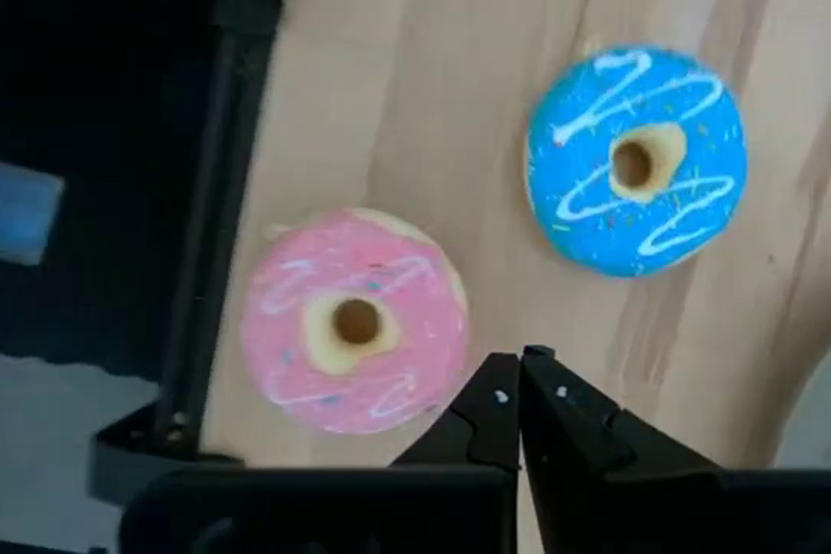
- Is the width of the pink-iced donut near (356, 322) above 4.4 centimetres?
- Yes.
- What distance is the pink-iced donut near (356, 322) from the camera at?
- Approximately 18.9 centimetres.
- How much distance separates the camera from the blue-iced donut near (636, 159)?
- Approximately 18.4 centimetres.
